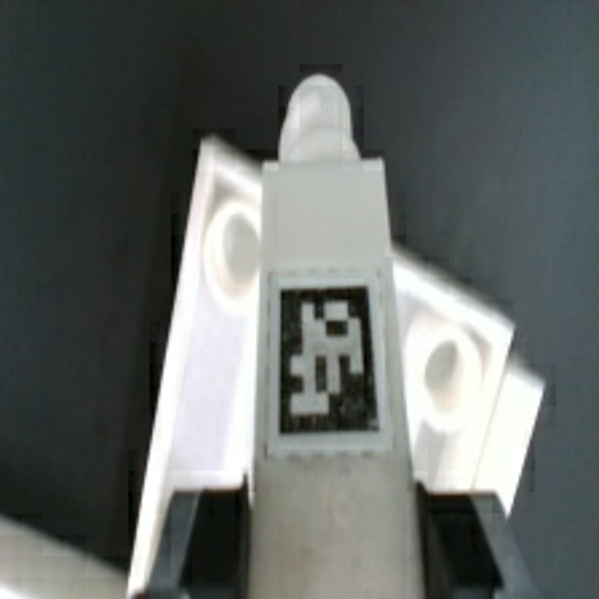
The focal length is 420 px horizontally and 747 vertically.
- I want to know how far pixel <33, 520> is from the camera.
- Somewhere near 257 millimetres.
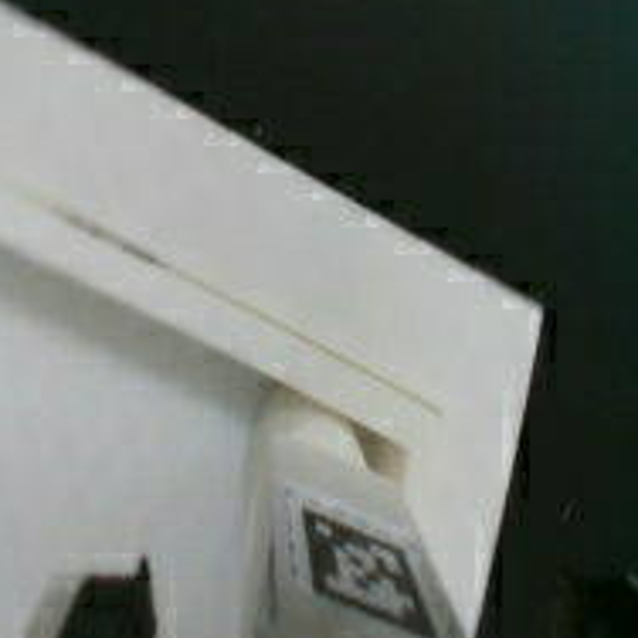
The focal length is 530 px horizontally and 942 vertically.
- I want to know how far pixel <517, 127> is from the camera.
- Somewhere near 158 millimetres.
